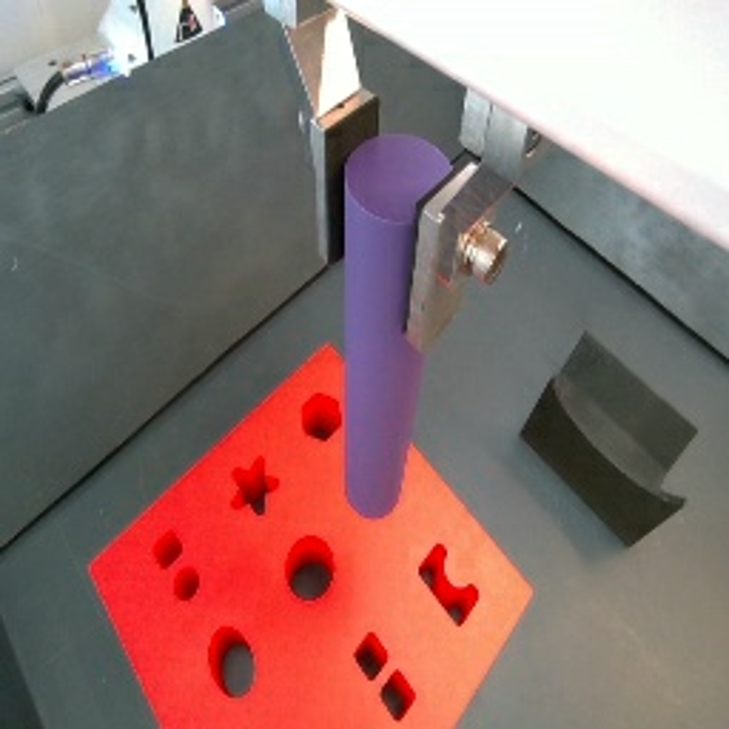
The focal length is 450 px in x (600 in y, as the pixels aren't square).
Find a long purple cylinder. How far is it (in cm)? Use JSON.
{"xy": [377, 343], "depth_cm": 16.0}
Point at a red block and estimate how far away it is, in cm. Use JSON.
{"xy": [289, 673], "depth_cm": 29.3}
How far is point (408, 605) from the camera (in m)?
0.316
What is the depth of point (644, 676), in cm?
34.9
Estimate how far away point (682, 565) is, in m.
0.390
